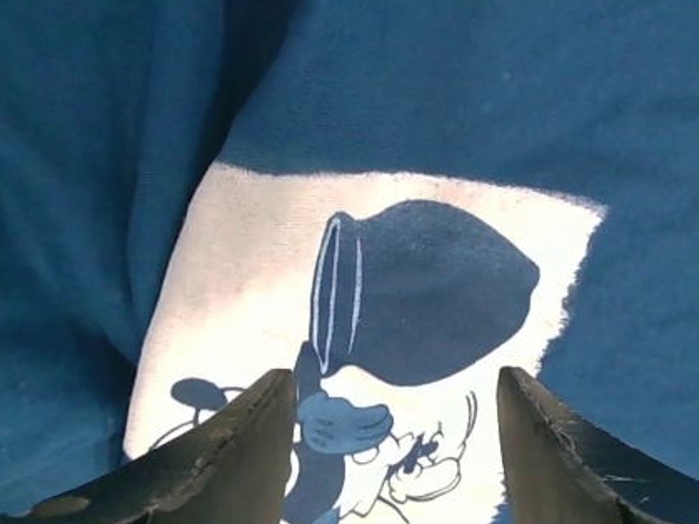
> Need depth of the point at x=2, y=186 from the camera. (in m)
Looks like 0.175 meters.
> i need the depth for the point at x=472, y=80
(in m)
It's roughly 0.186 meters from the lens.
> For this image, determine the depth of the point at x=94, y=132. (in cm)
About 17.3 centimeters.
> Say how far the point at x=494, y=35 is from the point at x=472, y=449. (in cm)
I get 13.8 centimeters.
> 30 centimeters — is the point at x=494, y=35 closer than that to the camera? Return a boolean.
true
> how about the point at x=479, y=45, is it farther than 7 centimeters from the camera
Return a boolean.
true
